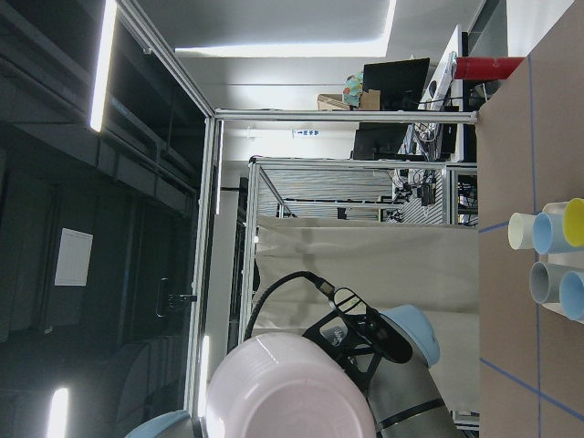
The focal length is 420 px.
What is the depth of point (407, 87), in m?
2.213
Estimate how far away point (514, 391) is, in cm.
104.7
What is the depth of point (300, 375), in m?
0.301
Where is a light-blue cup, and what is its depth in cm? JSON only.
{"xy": [548, 225], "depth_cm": 74.8}
